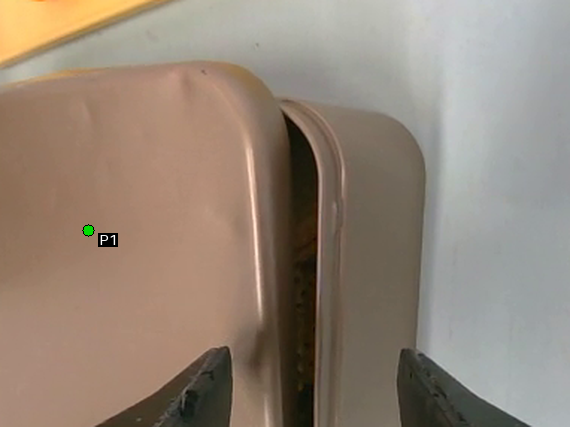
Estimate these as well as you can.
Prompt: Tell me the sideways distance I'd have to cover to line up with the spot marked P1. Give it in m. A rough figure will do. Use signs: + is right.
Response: -0.07

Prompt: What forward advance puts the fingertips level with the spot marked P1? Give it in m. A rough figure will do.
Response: 0.05

